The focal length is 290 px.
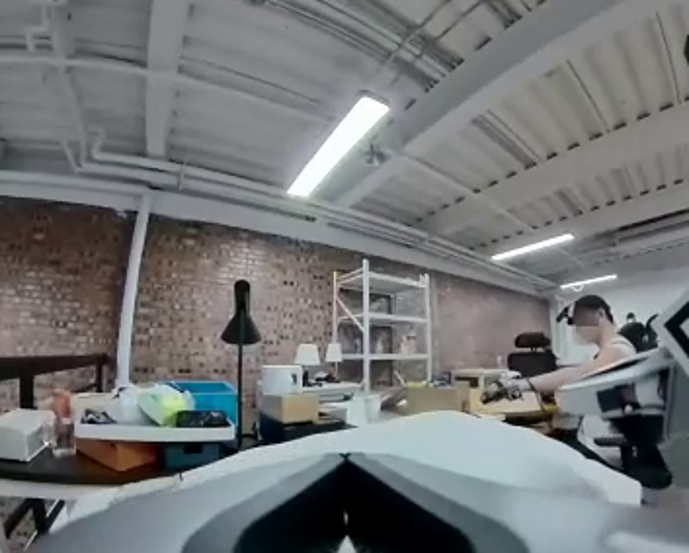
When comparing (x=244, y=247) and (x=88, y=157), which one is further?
(x=244, y=247)

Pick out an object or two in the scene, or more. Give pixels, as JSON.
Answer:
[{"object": "pillow", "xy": [473, 442]}]

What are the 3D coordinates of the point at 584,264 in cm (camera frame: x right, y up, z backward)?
(445.6, 31.8, -469.4)

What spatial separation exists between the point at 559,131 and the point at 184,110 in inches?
131.60

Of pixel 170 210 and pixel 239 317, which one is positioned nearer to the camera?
pixel 239 317

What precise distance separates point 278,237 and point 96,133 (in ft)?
6.804

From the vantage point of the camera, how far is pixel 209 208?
9.578ft

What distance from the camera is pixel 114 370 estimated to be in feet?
6.939

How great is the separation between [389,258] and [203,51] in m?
3.156

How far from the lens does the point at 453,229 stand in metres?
3.834

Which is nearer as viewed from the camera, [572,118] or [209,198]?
[572,118]

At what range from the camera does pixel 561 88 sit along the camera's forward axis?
1.912 meters

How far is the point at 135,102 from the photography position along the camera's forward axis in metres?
1.951

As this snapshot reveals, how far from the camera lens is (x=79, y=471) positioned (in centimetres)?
44.4

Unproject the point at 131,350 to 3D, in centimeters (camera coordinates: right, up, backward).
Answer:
(-191.1, -62.8, -224.6)

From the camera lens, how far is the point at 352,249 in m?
3.773

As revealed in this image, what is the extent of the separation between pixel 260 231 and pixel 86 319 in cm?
193.8

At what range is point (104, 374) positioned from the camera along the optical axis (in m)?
2.054
